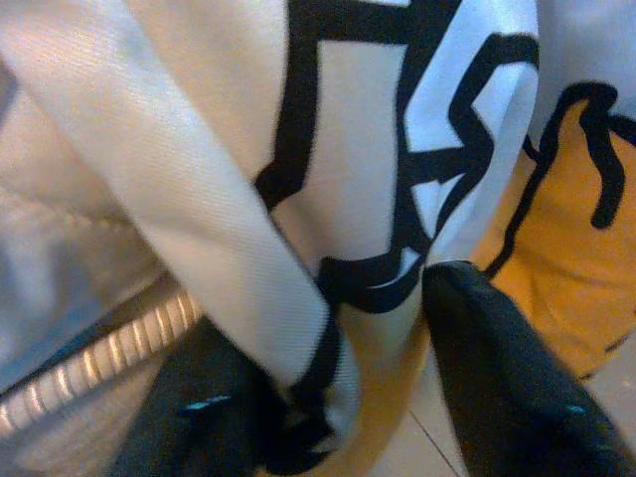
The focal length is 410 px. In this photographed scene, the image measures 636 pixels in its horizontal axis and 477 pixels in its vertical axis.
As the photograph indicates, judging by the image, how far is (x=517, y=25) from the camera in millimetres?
82

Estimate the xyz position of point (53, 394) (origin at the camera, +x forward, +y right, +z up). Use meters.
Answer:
(0.084, -0.056, -0.033)

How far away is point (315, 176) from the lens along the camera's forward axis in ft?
0.211

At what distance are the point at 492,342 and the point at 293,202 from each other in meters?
0.041

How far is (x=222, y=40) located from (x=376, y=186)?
3.2 centimetres

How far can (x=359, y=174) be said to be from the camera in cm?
6.6

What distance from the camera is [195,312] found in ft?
0.257

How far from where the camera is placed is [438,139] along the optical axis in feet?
0.256

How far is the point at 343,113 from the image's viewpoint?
63 millimetres

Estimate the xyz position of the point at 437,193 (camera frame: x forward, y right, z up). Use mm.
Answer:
(81, 23, 9)

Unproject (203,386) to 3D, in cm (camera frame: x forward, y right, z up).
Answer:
(5.8, -1.7, -2.2)

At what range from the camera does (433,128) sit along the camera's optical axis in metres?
0.076

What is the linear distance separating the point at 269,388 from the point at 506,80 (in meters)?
0.077

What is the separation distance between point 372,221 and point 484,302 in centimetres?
2.8

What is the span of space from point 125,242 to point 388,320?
5.5 centimetres

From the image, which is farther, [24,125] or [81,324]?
[81,324]

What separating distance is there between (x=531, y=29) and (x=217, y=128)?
0.228 feet

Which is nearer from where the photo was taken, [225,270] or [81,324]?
[225,270]

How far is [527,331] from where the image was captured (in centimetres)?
6.8

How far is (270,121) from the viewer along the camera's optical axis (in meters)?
0.061
